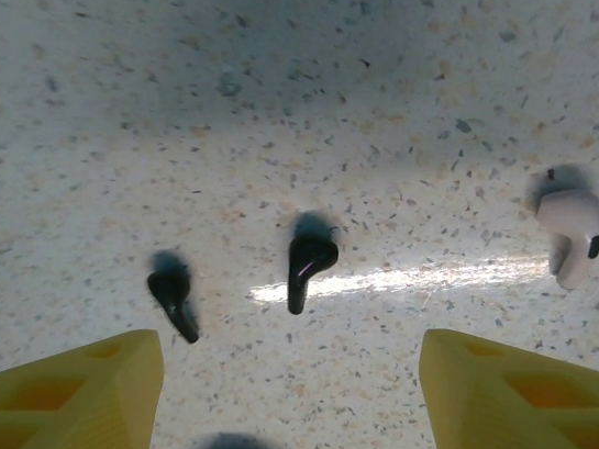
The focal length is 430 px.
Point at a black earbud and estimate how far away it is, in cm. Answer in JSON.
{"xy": [308, 262], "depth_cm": 13.8}
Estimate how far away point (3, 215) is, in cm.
17.1
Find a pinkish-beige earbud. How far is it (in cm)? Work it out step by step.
Position in the image: (570, 232)
Endpoints: (563, 191), (588, 270)
Apparent size = √((588 − 563)² + (270 − 191)²) = 83 px
True size ≈ 2.4 cm
Depth = focal length × true size ÷ apparent size = 430 × 2.4 ÷ 83 = 12.4 cm
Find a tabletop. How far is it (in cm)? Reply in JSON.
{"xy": [261, 56], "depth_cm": 13.2}
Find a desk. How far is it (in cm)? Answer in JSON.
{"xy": [403, 278], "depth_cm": 14.5}
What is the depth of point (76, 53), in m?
0.143
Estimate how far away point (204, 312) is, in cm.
16.6
